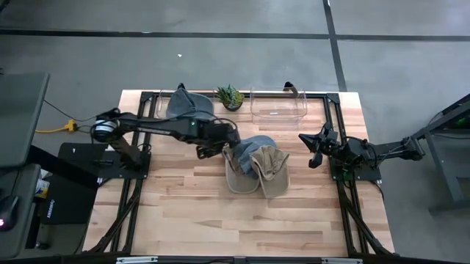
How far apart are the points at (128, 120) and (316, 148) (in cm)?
63.8
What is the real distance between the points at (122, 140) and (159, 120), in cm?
19.9
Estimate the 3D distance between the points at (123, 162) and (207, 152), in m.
0.326
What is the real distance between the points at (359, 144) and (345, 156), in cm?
8.1
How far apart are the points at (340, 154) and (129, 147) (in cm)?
77.9
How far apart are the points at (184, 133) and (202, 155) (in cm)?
20.6
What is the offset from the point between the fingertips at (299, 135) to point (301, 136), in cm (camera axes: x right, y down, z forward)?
0.6, 0.3, -0.9
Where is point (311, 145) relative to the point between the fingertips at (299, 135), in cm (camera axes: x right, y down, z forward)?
4.3, 3.9, -0.8
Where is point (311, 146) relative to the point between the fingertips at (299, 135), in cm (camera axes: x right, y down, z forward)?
4.5, 4.2, -0.9
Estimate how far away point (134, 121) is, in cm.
66.3
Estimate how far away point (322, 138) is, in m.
0.879
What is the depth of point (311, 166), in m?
0.855
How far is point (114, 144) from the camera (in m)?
0.767
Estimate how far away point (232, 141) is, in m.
0.843
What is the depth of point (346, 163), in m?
0.859
